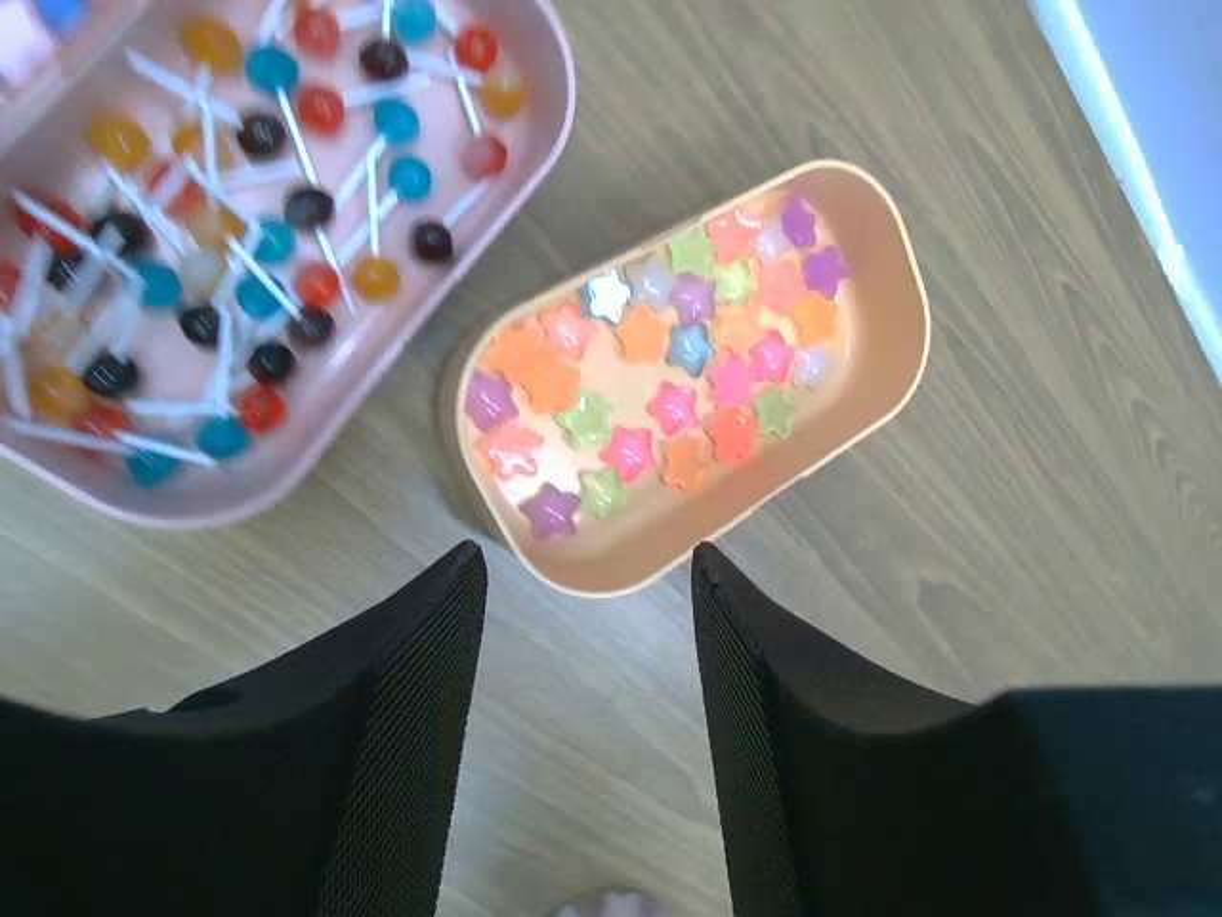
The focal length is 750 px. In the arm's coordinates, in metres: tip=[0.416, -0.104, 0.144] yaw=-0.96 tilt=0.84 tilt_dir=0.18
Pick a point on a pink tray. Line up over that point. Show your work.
Pink tray: at (210, 499)
Going straight down, the gripper lands at: (442, 476)
Gap right in the picture ≈ -0.073 m
Gap up in the picture ≈ 0.000 m
Picture right, in the arm's axes = (cos(yaw), sin(yaw)) = (cos(-0.96), sin(-0.96)) = (0.574, -0.819)
Picture up, in the arm's axes = (-sin(yaw), cos(yaw)) = (0.819, 0.574)
Move = gap right × picture right + gap up × picture up = -0.073 × (0.574, -0.819) + 0.000 × (0.819, 0.574) = (-0.042, 0.060) m
Target = tip + move = (0.416, -0.104) + (-0.042, 0.060) = (0.374, -0.044) m
Distance to move = √((-0.042)² + 0.060²) = 0.073 m
Lined up already (within 0.02 m)? 0.073 ≥ 0.02, so no
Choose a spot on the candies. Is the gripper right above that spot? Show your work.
Candies: at (671, 411)
Going straight down, the gripper lands at: (442, 476)
Gap right in the picture ≈ 0.090 m
Gap up in the picture ≈ 0.021 m
Picture right, in the arm's axes = (cos(yaw), sin(yaw)) = (cos(-0.96), sin(-0.96)) = (0.574, -0.819)
Picture up, in the arm's axes = (-sin(yaw), cos(yaw)) = (0.819, 0.574)
Move = gap right × picture right + gap up × picture up = 0.090 × (0.574, -0.819) + 0.021 × (0.819, 0.574) = (0.069, -0.062) m
Target = tip + move = (0.416, -0.104) + (0.069, -0.062) = (0.485, -0.166) m
Distance to move = √(0.069² + (-0.062)²) = 0.093 m
Lined up (within 0.02 m)? 0.093 ≥ 0.02, so no
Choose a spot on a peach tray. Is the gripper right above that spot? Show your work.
Peach tray: at (869, 402)
Going straight down, the gripper lands at: (442, 476)
Gap right in the picture ≈ 0.174 m
Gap up in the picture ≈ 0.025 m
Picture right, in the arm's axes = (cos(yaw), sin(yaw)) = (cos(-0.96), sin(-0.96)) = (0.574, -0.819)
Picture up, in the arm's axes = (-sin(yaw), cos(yaw)) = (0.819, 0.574)
Move = gap right × picture right + gap up × picture up = 0.174 × (0.574, -0.819) + 0.025 × (0.819, 0.574) = (0.120, -0.128) m
Target = tip + move = (0.416, -0.104) + (0.120, -0.128) = (0.536, -0.232) m
Distance to move = √(0.120² + (-0.128)²) = 0.175 m
Lined up (within 0.02 m)? 0.175 ≥ 0.02, so no
